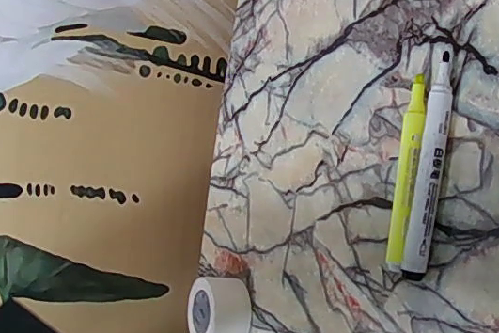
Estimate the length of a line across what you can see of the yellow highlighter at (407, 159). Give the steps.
Real size ≈ 11.9 cm
Opposite edges: (394, 265), (419, 74)
Apparent size = √((419 - 394)² + (265 - 74)²) = 193 px
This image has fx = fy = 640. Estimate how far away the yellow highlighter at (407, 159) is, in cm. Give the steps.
Distance = focal length × real size / apparent size = 640 × 11.9 / 193 = 39.5 cm
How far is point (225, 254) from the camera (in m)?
0.619
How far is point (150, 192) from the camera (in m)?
0.717
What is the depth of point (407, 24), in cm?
42.2
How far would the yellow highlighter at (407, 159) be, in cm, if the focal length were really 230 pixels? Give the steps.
Distance = focal length × real size / apparent size = 230 × 11.9 / 193 = 14.2 cm
